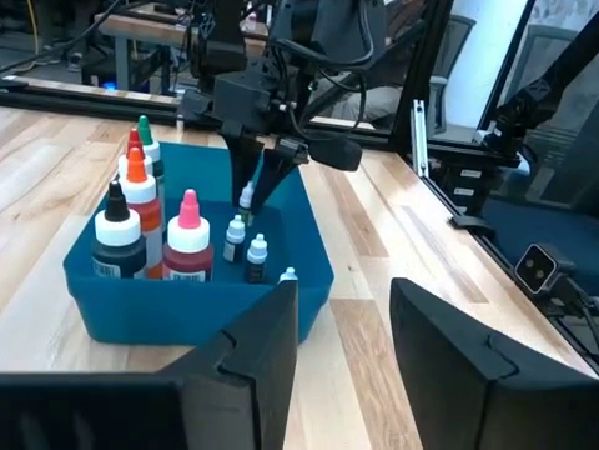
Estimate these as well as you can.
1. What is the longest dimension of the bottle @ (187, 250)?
6.2 cm.
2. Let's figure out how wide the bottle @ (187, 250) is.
2.7 cm.
